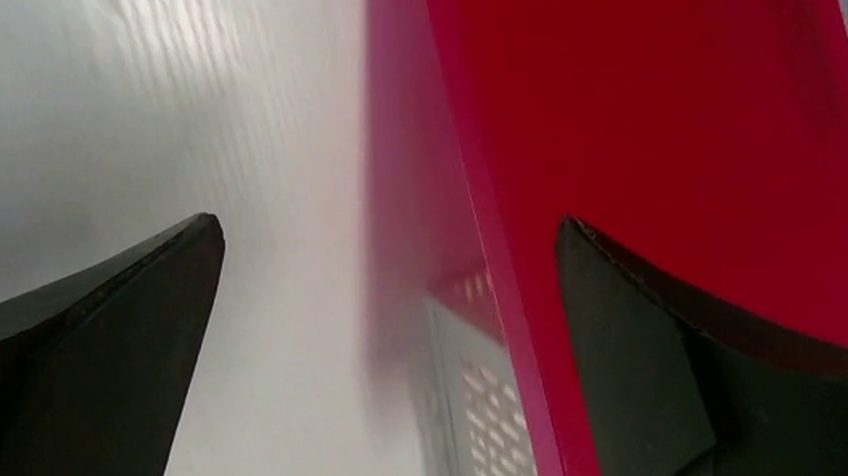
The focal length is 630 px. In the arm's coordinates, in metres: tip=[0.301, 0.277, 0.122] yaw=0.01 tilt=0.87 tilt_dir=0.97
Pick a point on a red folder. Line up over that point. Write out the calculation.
Red folder: at (650, 73)
Where the gripper would land: (238, 152)
Error right in the picture ≈ 0.162 m
Error up in the picture ≈ 0.027 m
Picture right, in the arm's axes = (cos(yaw), sin(yaw)) = (cos(0.01), sin(0.01)) = (1.000, 0.010)
Picture up, in the arm's axes = (-sin(yaw), cos(yaw)) = (-0.010, 1.000)
Move = error right × picture right + error up × picture up = 0.162 × (1.000, 0.010) + 0.027 × (-0.010, 1.000) = (0.162, 0.029) m
New position = tip + move = (0.301, 0.277) + (0.162, 0.029) = (0.463, 0.306) m
Distance to move = √(0.162² + 0.029²) = 0.165 m
Lined up to begin with (within 0.02 m)? 0.165 ≥ 0.02, so no
